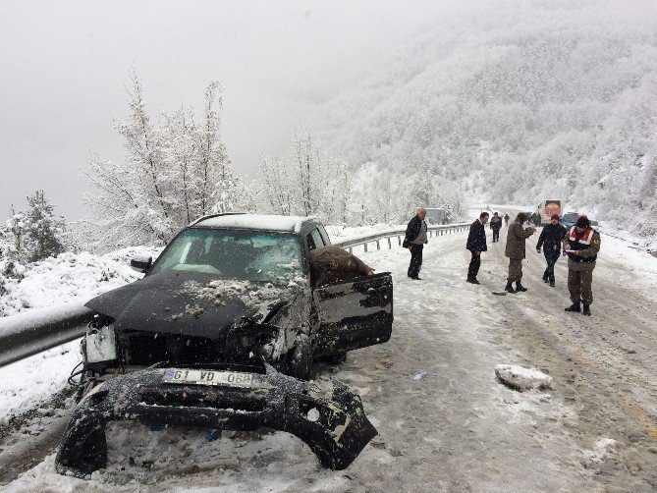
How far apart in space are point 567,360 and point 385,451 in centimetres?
339

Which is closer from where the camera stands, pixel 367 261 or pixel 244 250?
pixel 244 250

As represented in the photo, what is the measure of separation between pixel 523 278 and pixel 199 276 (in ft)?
35.2

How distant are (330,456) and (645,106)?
83.1 meters

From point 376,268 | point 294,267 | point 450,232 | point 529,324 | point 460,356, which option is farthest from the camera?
point 450,232

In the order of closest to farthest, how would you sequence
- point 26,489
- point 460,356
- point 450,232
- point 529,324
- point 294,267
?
point 26,489 → point 294,267 → point 460,356 → point 529,324 → point 450,232

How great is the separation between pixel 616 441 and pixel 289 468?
2658mm

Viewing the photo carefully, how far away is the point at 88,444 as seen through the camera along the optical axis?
8.20 feet

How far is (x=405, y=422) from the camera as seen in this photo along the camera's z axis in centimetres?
356

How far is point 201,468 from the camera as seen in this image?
109 inches

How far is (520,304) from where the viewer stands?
8.58 meters

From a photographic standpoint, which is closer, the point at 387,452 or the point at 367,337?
the point at 387,452

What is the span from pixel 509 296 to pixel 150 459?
8530 mm

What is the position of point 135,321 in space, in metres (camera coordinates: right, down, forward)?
(-1.36, 0.53, 2.91)

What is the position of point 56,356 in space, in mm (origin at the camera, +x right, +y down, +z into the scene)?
(-3175, 1289, 4839)

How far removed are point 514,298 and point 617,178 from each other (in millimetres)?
46779

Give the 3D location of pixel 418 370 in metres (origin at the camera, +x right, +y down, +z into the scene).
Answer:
(1.05, 1.44, 4.83)

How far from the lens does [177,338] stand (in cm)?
287

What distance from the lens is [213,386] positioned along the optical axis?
8.03ft

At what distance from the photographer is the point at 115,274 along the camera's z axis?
8.76m

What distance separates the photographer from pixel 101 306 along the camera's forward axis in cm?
314

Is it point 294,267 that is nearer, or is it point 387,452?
point 387,452

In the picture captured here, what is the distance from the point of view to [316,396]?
8.21ft
